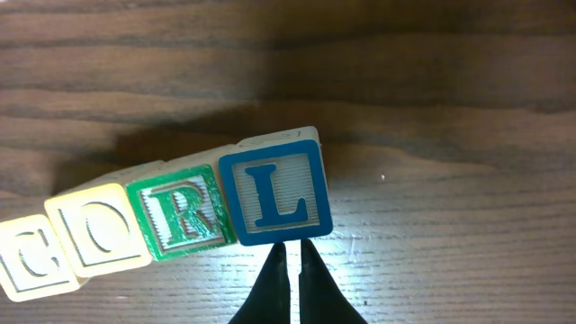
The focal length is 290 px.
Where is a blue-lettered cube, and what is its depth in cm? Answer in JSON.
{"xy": [273, 175], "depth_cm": 8.6}
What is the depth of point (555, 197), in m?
0.109
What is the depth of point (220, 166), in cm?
8.6
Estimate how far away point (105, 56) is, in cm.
11.2
